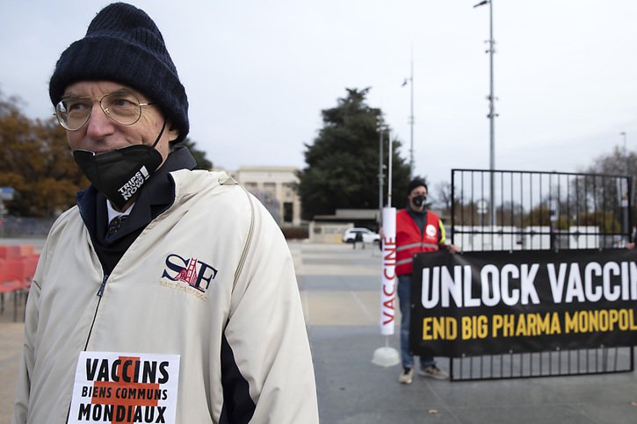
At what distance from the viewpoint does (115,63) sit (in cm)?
124

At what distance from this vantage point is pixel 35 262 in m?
7.46

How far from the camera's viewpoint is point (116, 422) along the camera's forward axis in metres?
1.07

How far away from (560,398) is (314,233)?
37.8m

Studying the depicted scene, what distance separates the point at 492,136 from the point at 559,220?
12.7 meters

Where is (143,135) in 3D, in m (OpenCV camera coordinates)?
(-0.52, -0.23, 1.31)

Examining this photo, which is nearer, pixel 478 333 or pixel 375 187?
pixel 478 333

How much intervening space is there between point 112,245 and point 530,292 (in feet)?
13.7

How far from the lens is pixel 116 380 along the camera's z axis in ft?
3.55

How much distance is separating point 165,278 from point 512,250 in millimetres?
4002

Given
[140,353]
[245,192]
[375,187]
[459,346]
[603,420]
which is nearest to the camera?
[140,353]

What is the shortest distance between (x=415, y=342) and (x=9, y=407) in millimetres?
3508

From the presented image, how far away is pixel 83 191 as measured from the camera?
1492 mm

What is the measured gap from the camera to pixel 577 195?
467 cm

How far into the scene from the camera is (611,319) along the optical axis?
4562 mm

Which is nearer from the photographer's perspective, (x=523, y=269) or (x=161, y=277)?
(x=161, y=277)

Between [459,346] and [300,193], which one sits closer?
[459,346]

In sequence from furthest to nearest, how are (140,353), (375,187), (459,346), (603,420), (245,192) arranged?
1. (375,187)
2. (459,346)
3. (603,420)
4. (245,192)
5. (140,353)

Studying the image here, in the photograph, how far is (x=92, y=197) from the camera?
4.73 feet

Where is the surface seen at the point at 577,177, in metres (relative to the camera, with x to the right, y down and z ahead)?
(2.71, -0.36, 4.65)

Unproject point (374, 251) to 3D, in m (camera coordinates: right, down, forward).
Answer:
(3.17, 2.23, 25.12)

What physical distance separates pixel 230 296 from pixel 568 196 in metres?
4.40

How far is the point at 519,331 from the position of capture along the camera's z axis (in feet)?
14.4
